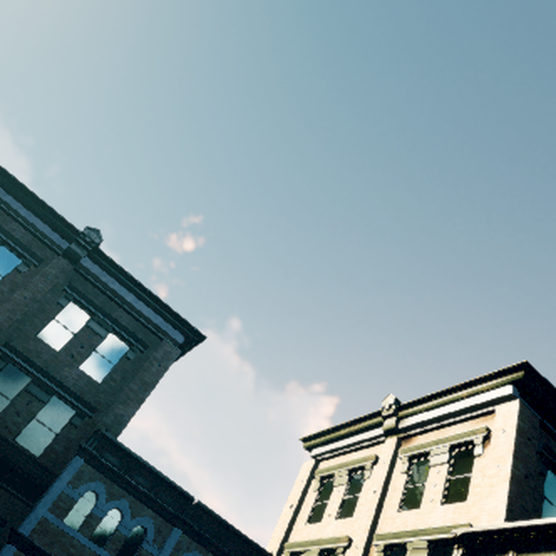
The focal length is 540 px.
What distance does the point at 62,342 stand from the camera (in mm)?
19885

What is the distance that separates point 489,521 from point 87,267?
16069 mm

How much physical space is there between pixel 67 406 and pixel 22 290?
432cm

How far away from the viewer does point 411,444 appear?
1864cm

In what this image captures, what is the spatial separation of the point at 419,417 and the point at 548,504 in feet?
16.3

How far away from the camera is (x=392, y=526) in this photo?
1656 centimetres

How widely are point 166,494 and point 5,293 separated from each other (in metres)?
8.82

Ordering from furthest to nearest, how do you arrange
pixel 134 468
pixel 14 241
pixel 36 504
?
pixel 14 241 → pixel 134 468 → pixel 36 504

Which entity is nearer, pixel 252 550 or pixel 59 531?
pixel 59 531

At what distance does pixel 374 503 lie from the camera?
1767 cm

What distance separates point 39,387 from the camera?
1872cm

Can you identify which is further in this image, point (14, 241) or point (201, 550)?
point (14, 241)

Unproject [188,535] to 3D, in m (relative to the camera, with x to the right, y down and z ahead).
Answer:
(-2.89, 8.57, 18.66)

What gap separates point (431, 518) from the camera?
15448 mm

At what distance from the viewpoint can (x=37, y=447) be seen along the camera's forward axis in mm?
18142

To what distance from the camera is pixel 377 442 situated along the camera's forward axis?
65.7 ft

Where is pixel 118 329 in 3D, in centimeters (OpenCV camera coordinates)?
(-592, 189, 2087)

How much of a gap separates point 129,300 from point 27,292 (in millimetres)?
3543

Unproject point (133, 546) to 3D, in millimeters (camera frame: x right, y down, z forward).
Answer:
(-4493, 8496, 17854)

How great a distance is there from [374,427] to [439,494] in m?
4.89

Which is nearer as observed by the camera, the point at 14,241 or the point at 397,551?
the point at 397,551

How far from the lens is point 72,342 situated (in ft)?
65.5

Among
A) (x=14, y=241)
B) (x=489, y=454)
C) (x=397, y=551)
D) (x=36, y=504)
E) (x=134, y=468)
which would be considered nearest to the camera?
(x=489, y=454)
